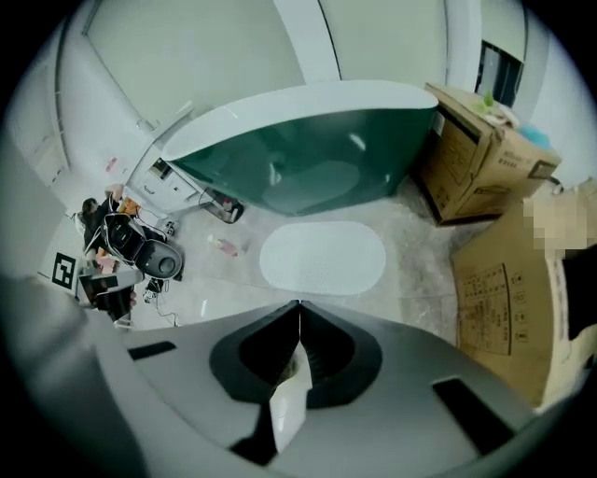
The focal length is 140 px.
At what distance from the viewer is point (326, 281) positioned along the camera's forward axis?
0.73 metres

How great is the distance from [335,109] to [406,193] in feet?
2.55

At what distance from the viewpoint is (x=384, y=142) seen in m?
0.44

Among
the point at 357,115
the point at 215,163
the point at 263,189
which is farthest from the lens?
the point at 263,189

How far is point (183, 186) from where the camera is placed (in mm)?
937

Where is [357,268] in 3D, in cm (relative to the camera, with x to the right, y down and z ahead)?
(31.0, 19.2, 71.3)

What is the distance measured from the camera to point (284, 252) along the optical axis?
0.89 metres

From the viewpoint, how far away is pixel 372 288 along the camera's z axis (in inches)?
25.44

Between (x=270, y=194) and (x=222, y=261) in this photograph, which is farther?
(x=222, y=261)

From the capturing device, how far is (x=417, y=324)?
496mm

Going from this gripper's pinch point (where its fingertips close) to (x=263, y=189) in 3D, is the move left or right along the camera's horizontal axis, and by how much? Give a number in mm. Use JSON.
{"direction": "left", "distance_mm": 164}

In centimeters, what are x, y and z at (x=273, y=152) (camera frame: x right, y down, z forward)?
(-9.2, -28.4, 46.3)

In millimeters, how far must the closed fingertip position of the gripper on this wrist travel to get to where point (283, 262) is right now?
774

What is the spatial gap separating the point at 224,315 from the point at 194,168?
0.90 meters

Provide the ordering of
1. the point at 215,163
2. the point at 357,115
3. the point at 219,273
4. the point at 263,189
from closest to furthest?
the point at 357,115
the point at 215,163
the point at 263,189
the point at 219,273

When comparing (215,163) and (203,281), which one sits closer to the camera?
(215,163)

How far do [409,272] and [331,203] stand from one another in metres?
0.57

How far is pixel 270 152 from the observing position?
1.515 feet

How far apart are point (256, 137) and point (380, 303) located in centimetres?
87.3

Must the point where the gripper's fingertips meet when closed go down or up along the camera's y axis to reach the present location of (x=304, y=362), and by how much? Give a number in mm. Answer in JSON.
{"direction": "down", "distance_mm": 607}

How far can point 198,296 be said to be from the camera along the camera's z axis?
37.72 inches

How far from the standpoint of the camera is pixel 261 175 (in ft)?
1.84

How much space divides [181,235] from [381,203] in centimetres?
204.9

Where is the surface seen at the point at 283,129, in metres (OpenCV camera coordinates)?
(-0.051, -0.322, 0.385)

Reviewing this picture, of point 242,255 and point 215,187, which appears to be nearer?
point 215,187

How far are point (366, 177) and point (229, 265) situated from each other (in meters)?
1.05

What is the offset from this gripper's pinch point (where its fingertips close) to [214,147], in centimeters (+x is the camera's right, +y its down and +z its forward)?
(-28.8, -34.5, 29.9)
